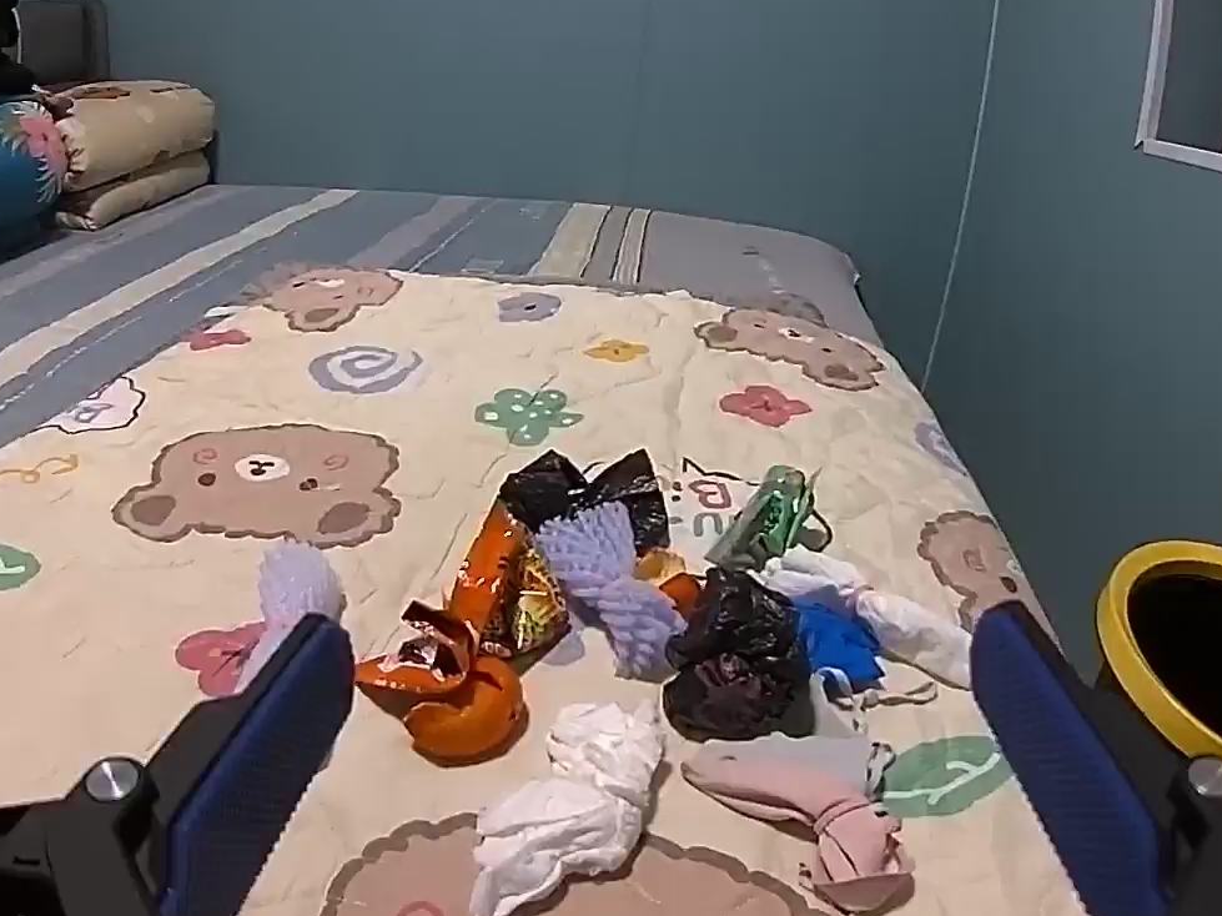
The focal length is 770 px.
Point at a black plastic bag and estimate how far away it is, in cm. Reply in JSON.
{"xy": [734, 649], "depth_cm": 36.2}
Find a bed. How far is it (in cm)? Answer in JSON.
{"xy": [433, 253], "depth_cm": 136.1}
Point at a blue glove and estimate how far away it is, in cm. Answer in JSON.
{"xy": [836, 632], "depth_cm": 42.5}
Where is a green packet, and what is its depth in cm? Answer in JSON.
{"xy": [764, 512], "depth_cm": 51.1}
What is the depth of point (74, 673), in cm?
31.6
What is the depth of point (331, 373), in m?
0.725
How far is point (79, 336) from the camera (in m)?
0.842
